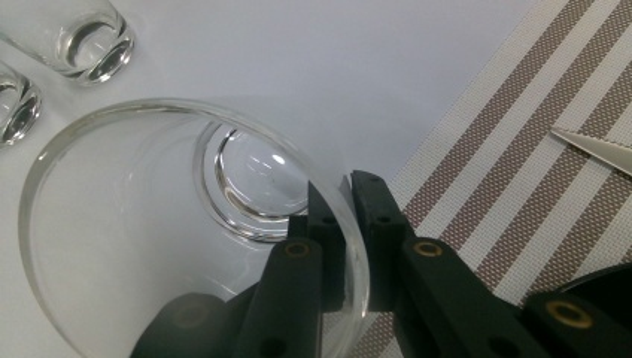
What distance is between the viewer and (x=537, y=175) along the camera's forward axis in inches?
6.62

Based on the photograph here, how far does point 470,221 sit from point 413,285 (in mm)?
119

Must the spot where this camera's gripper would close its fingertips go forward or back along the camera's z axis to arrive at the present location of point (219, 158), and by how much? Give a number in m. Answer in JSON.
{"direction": "forward", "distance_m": 0.049}

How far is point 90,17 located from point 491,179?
12.28 inches

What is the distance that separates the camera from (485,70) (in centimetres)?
19.1

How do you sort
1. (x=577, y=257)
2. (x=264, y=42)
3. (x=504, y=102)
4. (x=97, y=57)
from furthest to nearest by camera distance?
1. (x=97, y=57)
2. (x=264, y=42)
3. (x=504, y=102)
4. (x=577, y=257)

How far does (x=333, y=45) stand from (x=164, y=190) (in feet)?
0.464

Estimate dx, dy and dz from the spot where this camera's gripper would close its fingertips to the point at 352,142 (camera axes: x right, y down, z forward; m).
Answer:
(0.013, -0.028, 0.082)

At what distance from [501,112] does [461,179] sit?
0.152ft

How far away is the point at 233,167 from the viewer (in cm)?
16.0

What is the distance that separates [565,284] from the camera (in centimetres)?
14.5

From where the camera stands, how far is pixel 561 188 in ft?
0.539

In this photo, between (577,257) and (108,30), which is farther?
(108,30)

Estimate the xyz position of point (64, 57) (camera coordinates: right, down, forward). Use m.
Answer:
(-0.196, -0.095, 0.251)

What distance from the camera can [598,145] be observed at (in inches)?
6.48

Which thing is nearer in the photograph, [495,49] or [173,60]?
[495,49]

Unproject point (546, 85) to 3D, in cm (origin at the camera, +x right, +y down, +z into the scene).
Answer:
(13.0, -5.2, 18.1)

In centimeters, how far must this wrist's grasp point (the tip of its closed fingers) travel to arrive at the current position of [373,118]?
9.8

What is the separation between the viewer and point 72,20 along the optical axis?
9.97 inches

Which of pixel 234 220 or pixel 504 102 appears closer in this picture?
pixel 234 220

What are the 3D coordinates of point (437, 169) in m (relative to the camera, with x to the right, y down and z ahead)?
(0.068, -0.005, 0.179)

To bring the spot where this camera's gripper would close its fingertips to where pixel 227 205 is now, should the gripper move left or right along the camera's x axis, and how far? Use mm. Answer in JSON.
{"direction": "left", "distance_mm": 52}

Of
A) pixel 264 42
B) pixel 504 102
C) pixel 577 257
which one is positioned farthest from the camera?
pixel 264 42

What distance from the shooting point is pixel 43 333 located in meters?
0.196

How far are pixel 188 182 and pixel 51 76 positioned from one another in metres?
0.204

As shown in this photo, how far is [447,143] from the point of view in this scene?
0.598 feet
